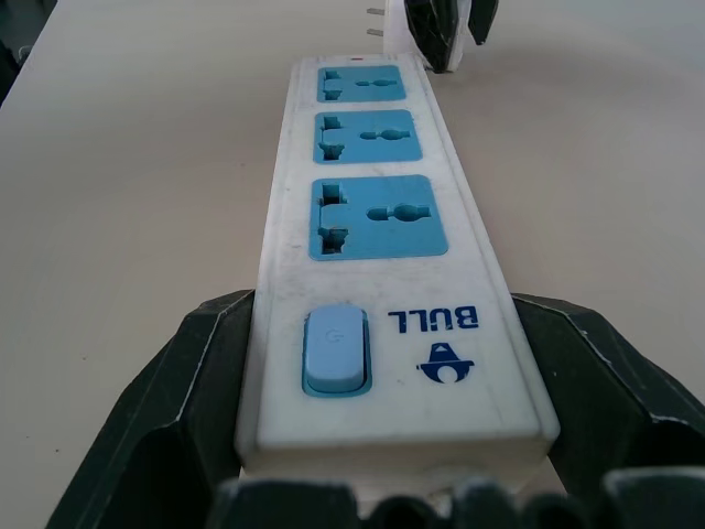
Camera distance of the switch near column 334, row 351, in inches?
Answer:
About 3.0 in.
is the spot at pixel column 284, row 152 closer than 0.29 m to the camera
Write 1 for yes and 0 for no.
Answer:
1
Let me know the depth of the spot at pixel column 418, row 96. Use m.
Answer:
About 0.153 m.
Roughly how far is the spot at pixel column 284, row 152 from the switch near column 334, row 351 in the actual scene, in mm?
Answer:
About 74 mm.
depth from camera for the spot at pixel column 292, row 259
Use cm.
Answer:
About 9.7 cm.
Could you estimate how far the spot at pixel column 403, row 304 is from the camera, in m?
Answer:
About 0.087 m.
